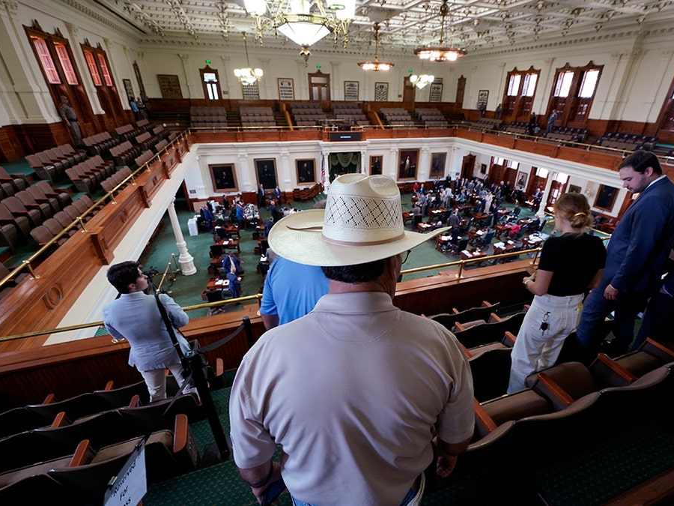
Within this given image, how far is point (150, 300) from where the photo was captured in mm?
2448

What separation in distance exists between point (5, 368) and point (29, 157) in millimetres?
6457

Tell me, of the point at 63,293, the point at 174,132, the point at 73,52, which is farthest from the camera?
the point at 174,132

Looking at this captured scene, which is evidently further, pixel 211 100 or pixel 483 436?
pixel 211 100

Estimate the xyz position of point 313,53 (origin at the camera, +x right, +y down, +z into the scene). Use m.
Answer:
(-1.36, -12.23, 19.13)

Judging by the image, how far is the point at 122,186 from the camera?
6907 millimetres

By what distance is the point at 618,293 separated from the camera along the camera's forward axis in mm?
2541

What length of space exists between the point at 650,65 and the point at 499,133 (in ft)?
18.3

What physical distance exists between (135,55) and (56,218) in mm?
15763

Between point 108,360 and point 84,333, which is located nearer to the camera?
point 108,360

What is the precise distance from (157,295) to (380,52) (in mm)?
22326

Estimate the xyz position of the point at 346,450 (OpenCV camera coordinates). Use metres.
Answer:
(0.03, 0.55, 0.87)

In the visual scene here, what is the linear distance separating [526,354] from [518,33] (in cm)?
1802

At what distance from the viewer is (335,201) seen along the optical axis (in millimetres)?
1158

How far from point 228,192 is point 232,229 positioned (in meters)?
4.80

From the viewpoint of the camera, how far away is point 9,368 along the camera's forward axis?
9.45ft

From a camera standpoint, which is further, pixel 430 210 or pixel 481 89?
pixel 481 89

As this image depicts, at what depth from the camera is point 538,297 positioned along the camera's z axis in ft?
7.54

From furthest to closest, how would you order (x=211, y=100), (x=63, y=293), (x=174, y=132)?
1. (x=211, y=100)
2. (x=174, y=132)
3. (x=63, y=293)

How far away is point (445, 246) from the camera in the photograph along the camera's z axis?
10.7 meters

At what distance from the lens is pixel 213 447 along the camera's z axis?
2562 mm

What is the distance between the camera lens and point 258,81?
1867 cm

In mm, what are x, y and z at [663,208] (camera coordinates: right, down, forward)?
(2521, -347, 2274)
